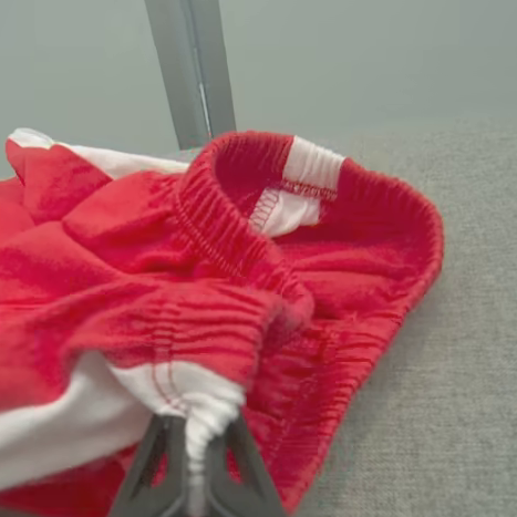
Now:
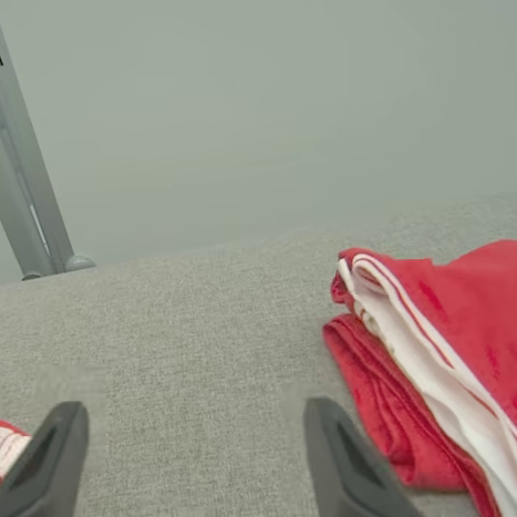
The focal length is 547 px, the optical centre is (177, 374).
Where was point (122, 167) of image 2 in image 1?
[308, 34]
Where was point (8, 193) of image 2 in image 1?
[176, 60]
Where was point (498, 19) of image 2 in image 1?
out of view
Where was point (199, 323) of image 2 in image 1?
[463, 192]
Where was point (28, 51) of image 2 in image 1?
out of view
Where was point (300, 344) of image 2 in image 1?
out of view
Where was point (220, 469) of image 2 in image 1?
out of view
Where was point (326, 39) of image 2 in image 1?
out of view
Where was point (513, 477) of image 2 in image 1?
out of view
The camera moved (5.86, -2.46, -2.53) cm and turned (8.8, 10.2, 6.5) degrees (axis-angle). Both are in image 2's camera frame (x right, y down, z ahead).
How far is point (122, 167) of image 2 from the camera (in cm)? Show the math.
Same point in image 1: (308, 34)
Lens distortion: too large to triangulate
Estimated depth ≈ 63.4 cm
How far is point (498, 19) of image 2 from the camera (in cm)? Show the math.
Same point in image 1: out of view, so can't triangulate
Estimated depth ≈ 54.2 cm
